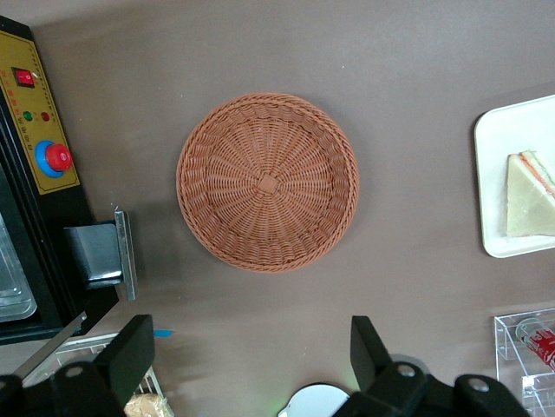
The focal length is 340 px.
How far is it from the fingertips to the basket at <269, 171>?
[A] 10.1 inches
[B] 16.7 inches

B

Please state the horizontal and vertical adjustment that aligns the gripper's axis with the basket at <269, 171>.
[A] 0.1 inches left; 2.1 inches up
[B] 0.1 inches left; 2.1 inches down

A

